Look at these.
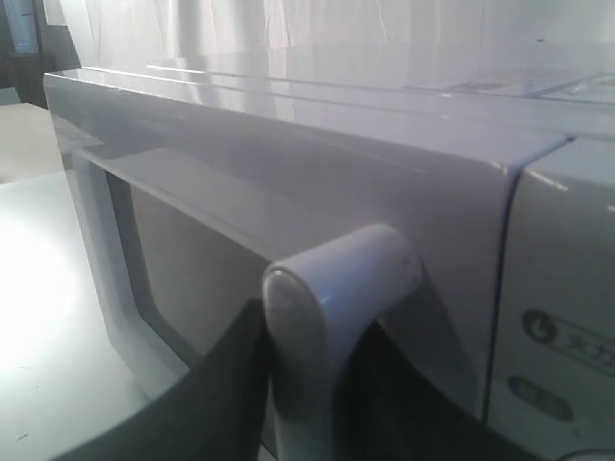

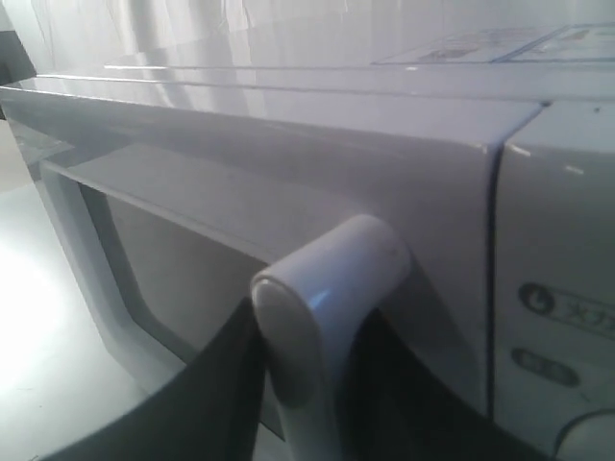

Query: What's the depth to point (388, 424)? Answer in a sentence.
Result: Seen from the camera, point (388, 424) lies at a depth of 7.3 centimetres.
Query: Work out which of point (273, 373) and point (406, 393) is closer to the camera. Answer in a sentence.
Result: Of point (273, 373) and point (406, 393), the camera is closer to point (406, 393).
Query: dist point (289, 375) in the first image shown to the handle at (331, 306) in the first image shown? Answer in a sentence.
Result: The segment joining point (289, 375) in the first image shown and the handle at (331, 306) in the first image shown has a length of 2.0 centimetres.
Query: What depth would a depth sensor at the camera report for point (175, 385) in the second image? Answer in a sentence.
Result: The picture puts point (175, 385) in the second image at a depth of 7.7 centimetres.
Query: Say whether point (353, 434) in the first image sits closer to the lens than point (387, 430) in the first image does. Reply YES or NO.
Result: NO.
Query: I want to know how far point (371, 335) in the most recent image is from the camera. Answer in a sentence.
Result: Looking through the camera, point (371, 335) in the most recent image is about 9.6 centimetres away.
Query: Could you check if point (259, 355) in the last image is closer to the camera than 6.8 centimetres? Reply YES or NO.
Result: NO.
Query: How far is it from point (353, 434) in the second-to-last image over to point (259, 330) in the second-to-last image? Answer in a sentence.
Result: The segment joining point (353, 434) in the second-to-last image and point (259, 330) in the second-to-last image has a length of 2.9 centimetres.
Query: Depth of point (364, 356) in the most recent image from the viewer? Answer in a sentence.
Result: The estimated depth of point (364, 356) in the most recent image from the camera is 9.2 centimetres.
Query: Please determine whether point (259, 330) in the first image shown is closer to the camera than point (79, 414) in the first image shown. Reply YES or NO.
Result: YES.
